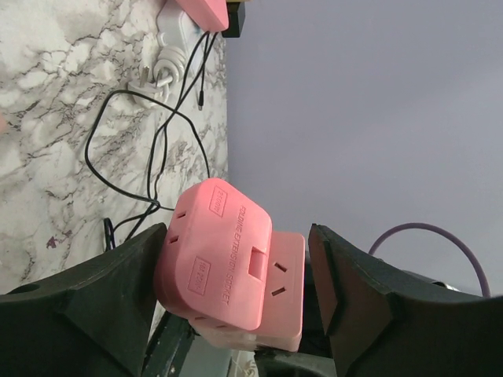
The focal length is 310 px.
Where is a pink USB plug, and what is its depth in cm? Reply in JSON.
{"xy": [212, 265], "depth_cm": 13.6}
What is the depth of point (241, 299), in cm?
14.1
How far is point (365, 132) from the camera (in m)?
0.75
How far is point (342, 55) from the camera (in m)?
0.69
